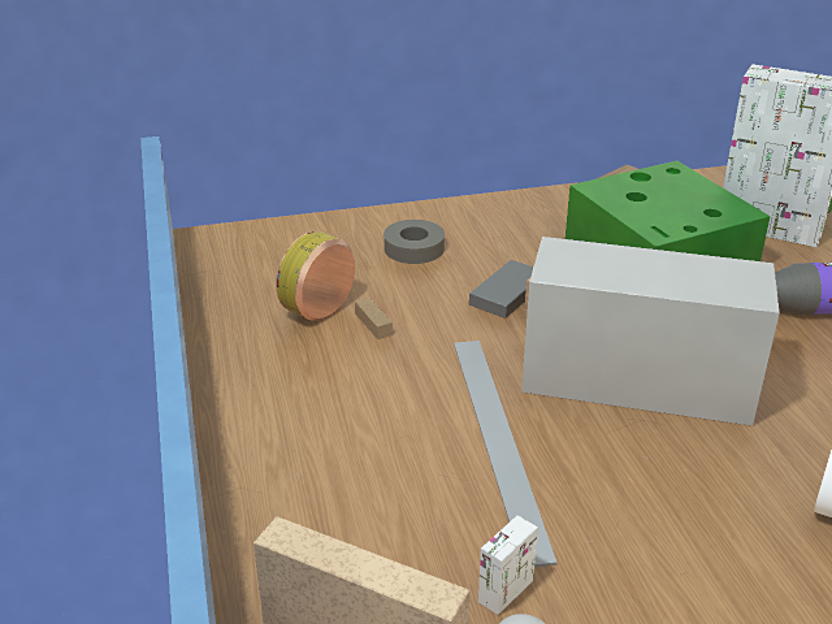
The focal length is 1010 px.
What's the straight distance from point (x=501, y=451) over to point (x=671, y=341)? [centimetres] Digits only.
17.1
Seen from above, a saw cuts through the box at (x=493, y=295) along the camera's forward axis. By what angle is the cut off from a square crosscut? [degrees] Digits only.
55
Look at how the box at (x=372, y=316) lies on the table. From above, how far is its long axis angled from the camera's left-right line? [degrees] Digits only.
62
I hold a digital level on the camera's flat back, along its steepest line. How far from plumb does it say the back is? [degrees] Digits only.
33
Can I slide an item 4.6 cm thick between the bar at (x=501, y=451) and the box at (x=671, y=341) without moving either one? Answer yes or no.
no
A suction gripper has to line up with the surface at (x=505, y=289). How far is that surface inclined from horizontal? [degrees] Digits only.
0
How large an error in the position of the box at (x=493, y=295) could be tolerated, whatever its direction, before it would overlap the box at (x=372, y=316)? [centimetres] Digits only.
9.4
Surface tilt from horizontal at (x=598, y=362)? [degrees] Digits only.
90
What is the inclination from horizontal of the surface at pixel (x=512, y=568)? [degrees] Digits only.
90
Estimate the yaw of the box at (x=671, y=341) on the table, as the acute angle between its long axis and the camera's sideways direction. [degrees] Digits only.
14
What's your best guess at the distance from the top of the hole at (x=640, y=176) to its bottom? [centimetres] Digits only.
0.7
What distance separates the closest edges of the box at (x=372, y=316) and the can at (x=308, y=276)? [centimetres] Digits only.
1.4
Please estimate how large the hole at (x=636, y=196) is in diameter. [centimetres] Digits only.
2.3
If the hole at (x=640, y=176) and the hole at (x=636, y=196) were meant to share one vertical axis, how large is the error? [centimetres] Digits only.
5.2
